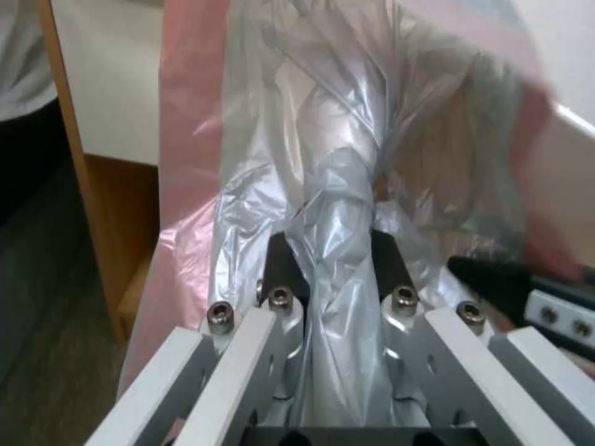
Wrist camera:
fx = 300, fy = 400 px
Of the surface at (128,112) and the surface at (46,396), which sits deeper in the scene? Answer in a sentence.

Depth comparison of the surface at (128,112) and the surface at (46,396): the farther is the surface at (46,396).

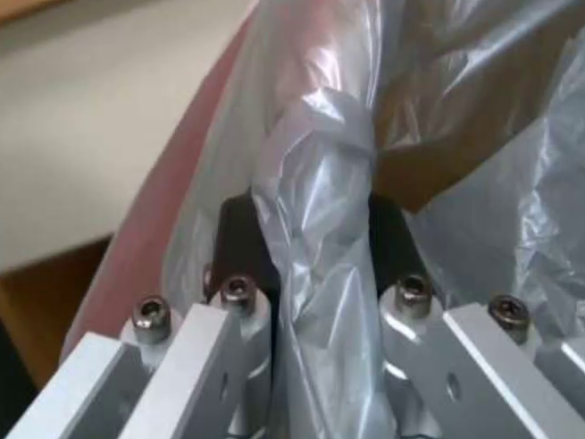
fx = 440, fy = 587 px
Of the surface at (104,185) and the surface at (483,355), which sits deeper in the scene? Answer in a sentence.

Depth comparison of the surface at (104,185) and the surface at (483,355): the farther is the surface at (104,185).

